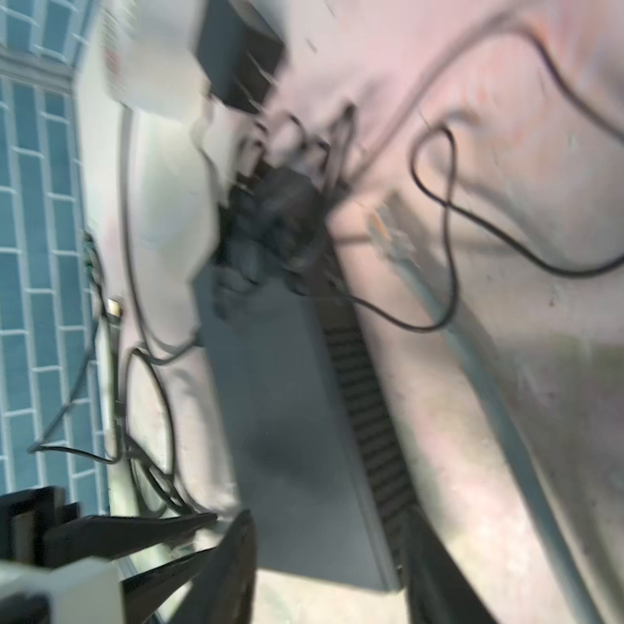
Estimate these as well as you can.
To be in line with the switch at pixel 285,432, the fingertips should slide 1.5cm to the left.
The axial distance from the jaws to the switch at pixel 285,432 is 5.5cm.
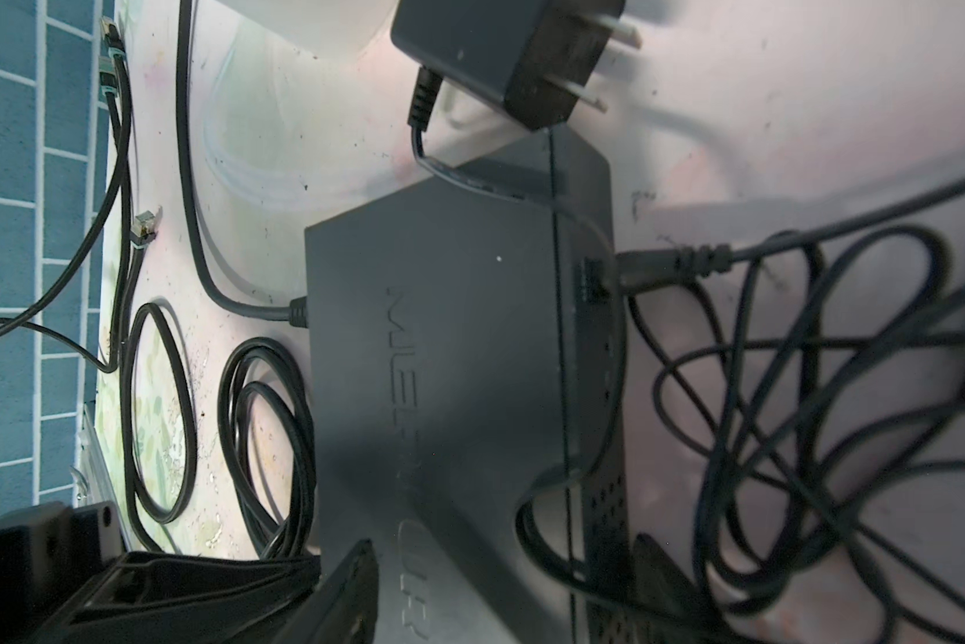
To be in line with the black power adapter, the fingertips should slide 0.4cm to the right.
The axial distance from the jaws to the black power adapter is 3.7cm.
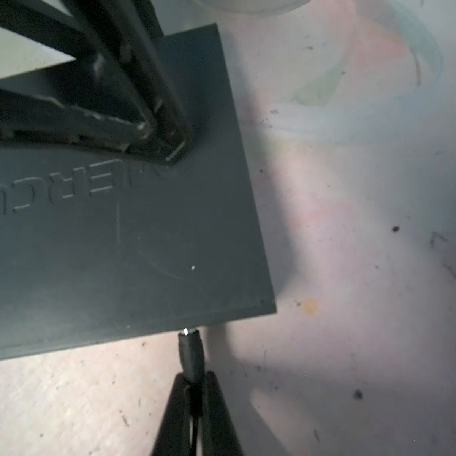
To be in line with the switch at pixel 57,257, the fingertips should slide 4.8cm to the left.
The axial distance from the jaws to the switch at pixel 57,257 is 2.1cm.
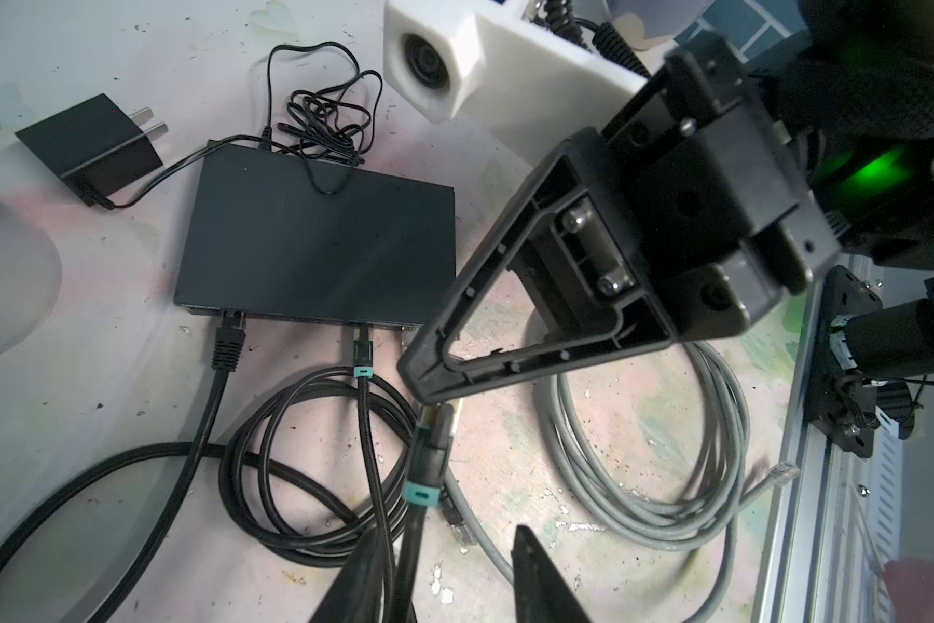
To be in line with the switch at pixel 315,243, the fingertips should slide 7.9cm to the left.
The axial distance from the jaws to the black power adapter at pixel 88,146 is 16.1cm.
